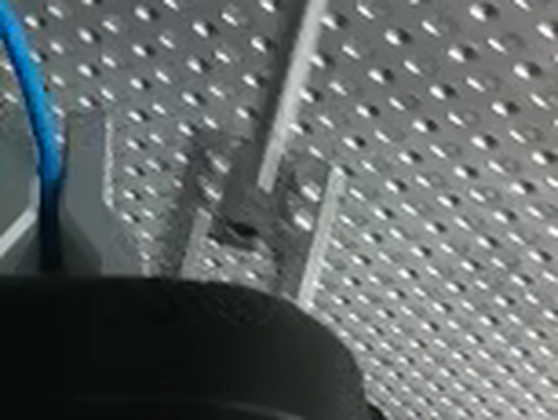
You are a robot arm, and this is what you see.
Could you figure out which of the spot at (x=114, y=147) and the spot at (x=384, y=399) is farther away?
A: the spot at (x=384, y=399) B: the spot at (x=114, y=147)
A
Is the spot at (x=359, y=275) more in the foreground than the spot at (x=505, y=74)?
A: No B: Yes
A
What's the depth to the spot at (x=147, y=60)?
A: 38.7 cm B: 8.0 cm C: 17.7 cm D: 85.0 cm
A
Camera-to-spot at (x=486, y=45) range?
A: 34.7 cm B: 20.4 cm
A
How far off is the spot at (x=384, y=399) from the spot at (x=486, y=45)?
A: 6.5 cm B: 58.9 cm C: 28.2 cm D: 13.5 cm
C
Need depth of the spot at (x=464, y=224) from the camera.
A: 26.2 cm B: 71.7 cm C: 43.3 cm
C
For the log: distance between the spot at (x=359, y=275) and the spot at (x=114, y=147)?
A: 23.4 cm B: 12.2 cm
B
